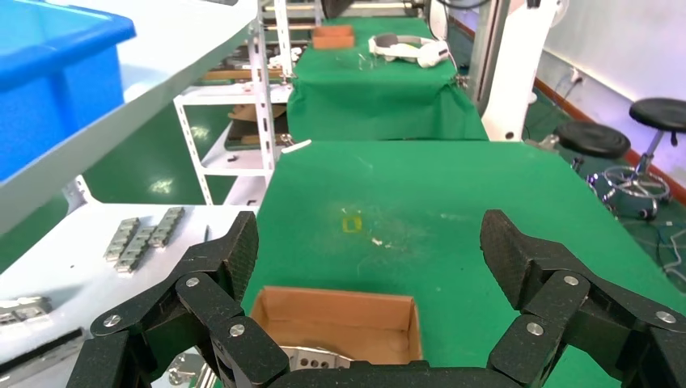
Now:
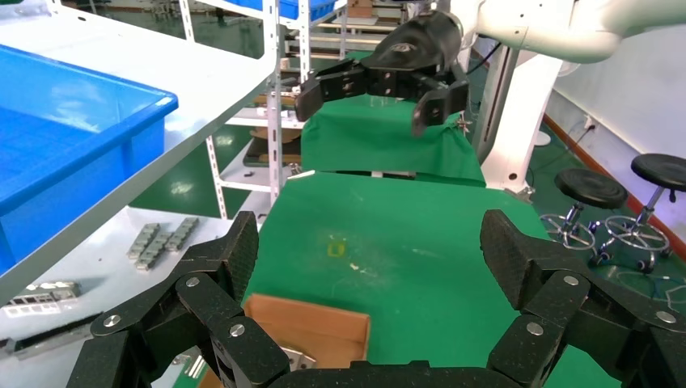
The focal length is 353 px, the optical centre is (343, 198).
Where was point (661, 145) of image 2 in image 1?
[654, 89]
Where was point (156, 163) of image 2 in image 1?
[116, 116]
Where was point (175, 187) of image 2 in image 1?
[153, 181]
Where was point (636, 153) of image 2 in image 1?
[628, 101]
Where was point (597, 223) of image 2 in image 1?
[595, 176]
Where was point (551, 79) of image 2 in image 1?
[546, 27]
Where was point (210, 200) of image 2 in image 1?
[194, 190]
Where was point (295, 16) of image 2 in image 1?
out of view
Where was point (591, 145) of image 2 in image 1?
[580, 99]
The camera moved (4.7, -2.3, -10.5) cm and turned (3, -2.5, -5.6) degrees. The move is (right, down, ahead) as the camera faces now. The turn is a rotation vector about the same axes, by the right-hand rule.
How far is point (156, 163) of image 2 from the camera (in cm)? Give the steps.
Match in image 1: (116, 116)
Lens distortion: small
Corrected for the turn = (116, 116) rotated by (-3, 2.5, 5.6) degrees = (147, 117)
Disparity in y = 117 − 163 = -46 px
Pixels from centre = 117 − 198 = -81 px
Depth = (focal length × move down − pixels from centre × move ahead) / disparity = (353 × (-2.3) − (-81) × (-10.5)) / (-46) = (-811.9 − 850.5) / (-46) = -1662.4 / (-46) = 36.1 cm
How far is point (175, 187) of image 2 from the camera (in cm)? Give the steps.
Match in image 1: (153, 181)
Lens distortion: small
Corrected for the turn = (153, 181) rotated by (-3, 2.5, 5.6) degrees = (174, 182)
Disparity in y = 182 − 187 = -5 px, too small to triangulate
Estimated depth ≈ 228.5 cm
